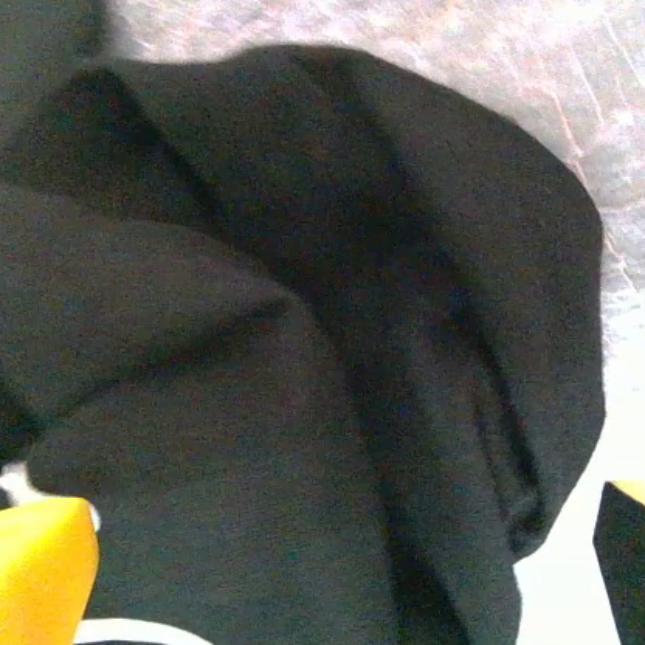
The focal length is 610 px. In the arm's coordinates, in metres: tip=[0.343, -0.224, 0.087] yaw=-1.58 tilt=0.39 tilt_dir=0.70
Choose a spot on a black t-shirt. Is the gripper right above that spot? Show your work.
Black t-shirt: at (310, 348)
Where the gripper would land: (414, 376)
Error right in the image ~ -0.012 m
Error up in the image ~ 0.020 m
Image right, in the arm's axes = (cos(yaw), sin(yaw)) = (cos(-1.58), sin(-1.58)) = (-0.009, -1.000)
Image up, in the arm's axes = (-sin(yaw), cos(yaw)) = (1.000, -0.009)
Move = error right * image right + error up * image up = -0.012 * (-0.009, -1.000) + 0.020 * (1.000, -0.009) = (0.020, 0.012) m
Target = tip + move = (0.343, -0.224) + (0.020, 0.012) = (0.363, -0.212) m
Length of the move = sqrt(0.020**2 + 0.012**2) = 0.023 m
Lined up (within 0.02 m)? 0.023 >= 0.02, so no
